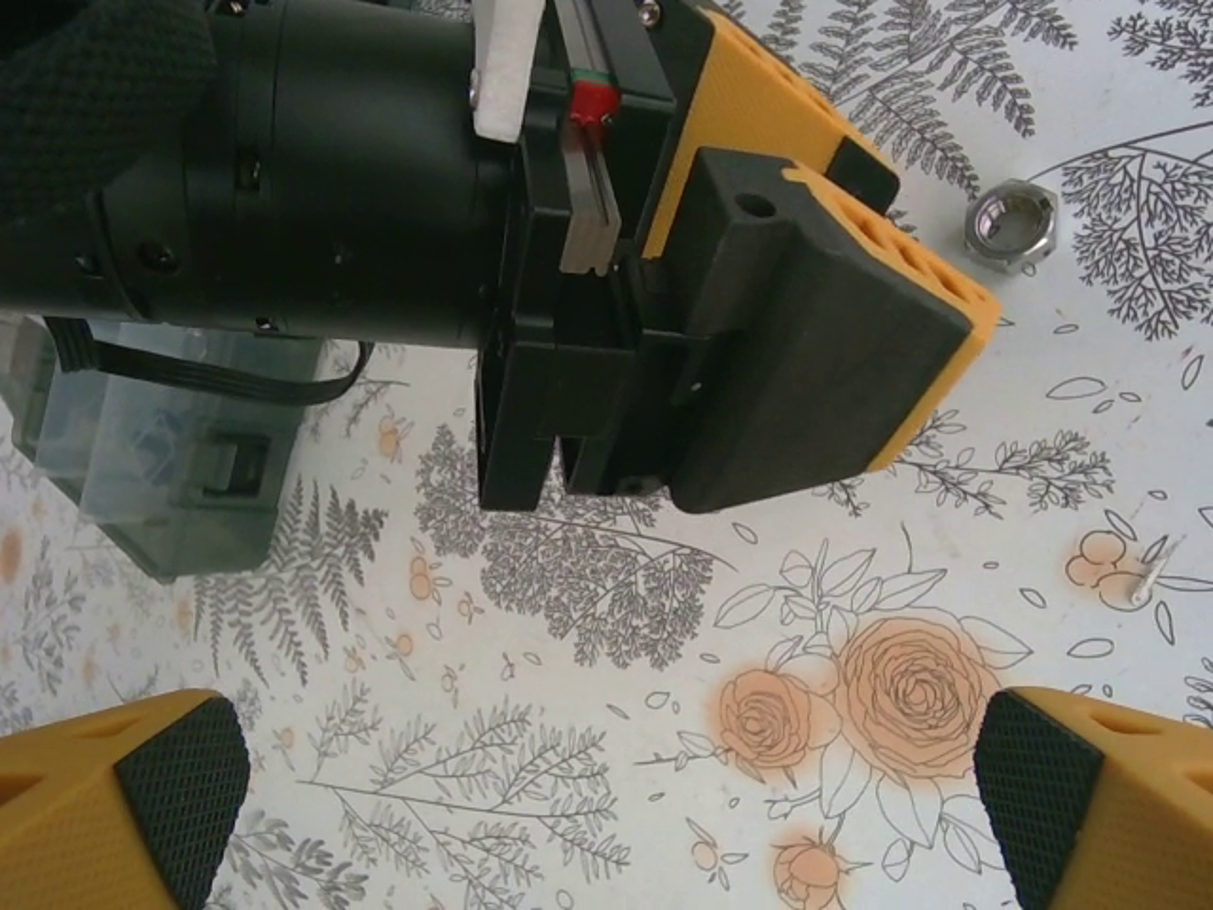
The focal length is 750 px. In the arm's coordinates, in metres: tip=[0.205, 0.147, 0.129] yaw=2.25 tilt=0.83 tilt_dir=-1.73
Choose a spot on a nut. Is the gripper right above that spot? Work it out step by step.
Nut: at (1013, 218)
Where the gripper would land: (885, 636)
Gap right in the picture ≈ 0.036 m
Gap up in the picture ≈ 0.098 m
Picture right, in the arm's axes = (cos(yaw), sin(yaw)) = (cos(2.25), sin(2.25)) = (-0.628, 0.778)
Picture up, in the arm's axes = (-sin(yaw), cos(yaw)) = (-0.778, -0.628)
Move = gap right × picture right + gap up × picture up = 0.036 × (-0.628, 0.778) + 0.098 × (-0.778, -0.628) = (-0.099, -0.034) m
Goal = tip + move = (0.205, 0.147) + (-0.099, -0.034) = (0.106, 0.113) m
Distance to move = √((-0.099)² + (-0.034)²) = 0.105 m
Lined up (within 0.02 m)? 0.105 ≥ 0.02, so no
